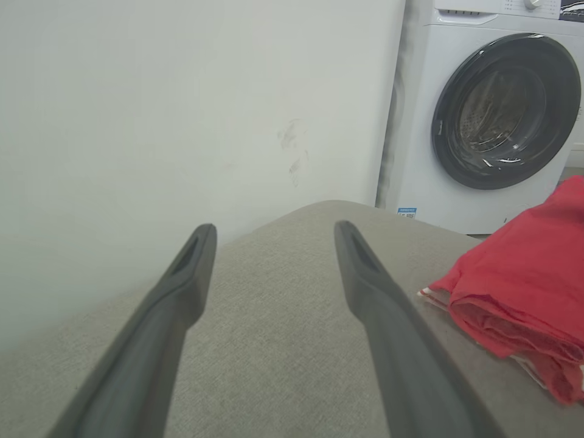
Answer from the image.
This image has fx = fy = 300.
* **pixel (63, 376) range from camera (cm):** 25
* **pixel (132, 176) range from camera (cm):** 49
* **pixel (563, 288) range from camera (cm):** 26
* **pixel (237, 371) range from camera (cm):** 26
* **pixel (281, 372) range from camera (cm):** 26
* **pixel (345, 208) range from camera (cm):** 60
